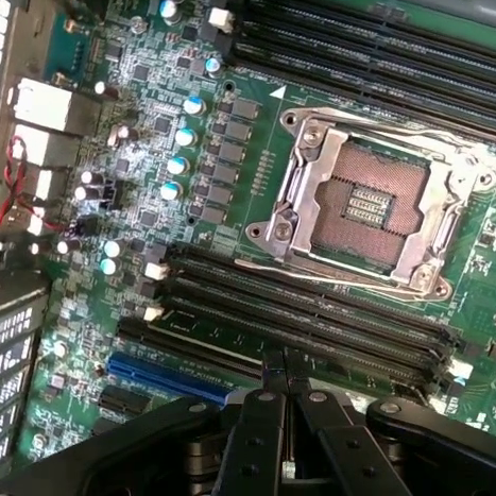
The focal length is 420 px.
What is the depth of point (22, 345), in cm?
21.6
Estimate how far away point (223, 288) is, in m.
0.207
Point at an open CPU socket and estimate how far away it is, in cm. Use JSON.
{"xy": [365, 204], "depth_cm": 19.8}
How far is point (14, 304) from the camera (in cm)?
19.4
